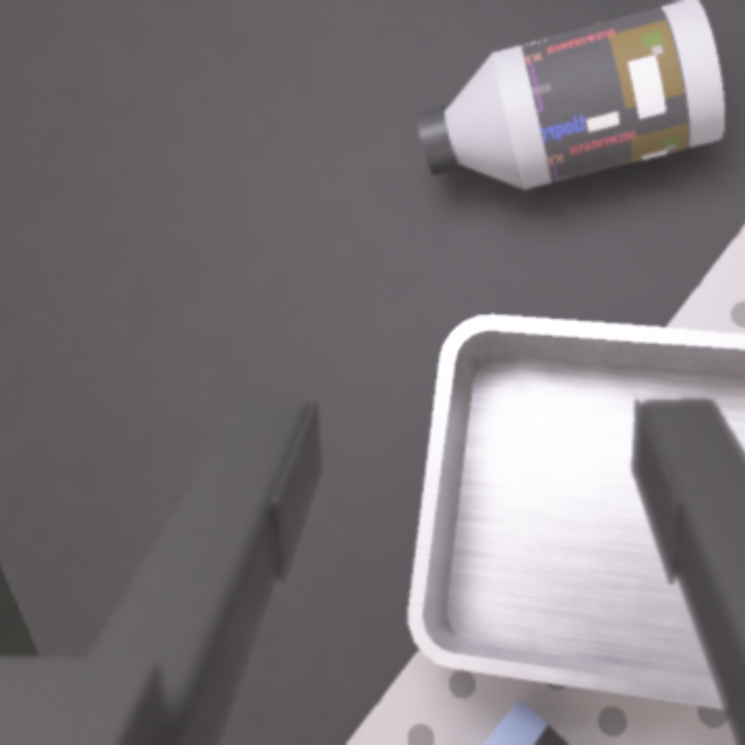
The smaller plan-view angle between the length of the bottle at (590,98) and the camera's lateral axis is 10 deg.
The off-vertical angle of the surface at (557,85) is 81 deg.
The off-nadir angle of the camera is 19 deg.
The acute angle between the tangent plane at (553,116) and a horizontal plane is 32 deg.
